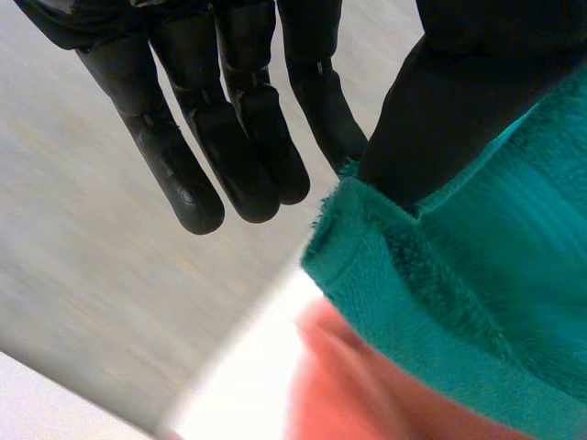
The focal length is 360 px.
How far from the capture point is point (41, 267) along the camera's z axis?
20.75 inches

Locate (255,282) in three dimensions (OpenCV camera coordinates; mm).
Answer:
(-66, 102, 615)

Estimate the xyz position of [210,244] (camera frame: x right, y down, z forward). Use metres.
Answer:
(-0.137, 0.035, 0.589)

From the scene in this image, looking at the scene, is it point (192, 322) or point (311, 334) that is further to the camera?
point (192, 322)

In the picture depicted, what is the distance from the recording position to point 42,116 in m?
0.507

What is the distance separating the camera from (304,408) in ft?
0.901

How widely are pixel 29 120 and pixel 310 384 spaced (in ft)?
1.711

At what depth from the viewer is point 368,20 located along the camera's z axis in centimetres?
61.9

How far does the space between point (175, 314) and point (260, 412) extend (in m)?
0.249

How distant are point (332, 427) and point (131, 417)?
479 millimetres

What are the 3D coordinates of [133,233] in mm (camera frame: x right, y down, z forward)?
(-249, 16, 556)

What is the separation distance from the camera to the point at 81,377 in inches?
21.92

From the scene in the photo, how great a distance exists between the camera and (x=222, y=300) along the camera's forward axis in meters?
0.603

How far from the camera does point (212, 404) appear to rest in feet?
1.704

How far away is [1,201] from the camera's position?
0.505 m

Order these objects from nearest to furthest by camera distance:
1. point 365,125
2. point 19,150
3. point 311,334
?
point 311,334, point 19,150, point 365,125

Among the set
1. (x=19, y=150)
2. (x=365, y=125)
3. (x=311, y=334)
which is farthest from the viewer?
(x=365, y=125)

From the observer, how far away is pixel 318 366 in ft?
0.957

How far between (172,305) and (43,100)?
35.5 centimetres

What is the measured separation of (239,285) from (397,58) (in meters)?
0.488

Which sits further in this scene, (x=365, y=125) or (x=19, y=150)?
(x=365, y=125)

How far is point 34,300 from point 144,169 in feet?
0.828

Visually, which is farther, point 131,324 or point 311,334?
point 131,324
